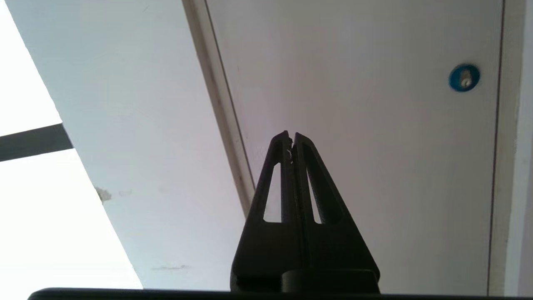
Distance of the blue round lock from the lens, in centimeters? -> 49.7
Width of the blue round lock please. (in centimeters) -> 5.4
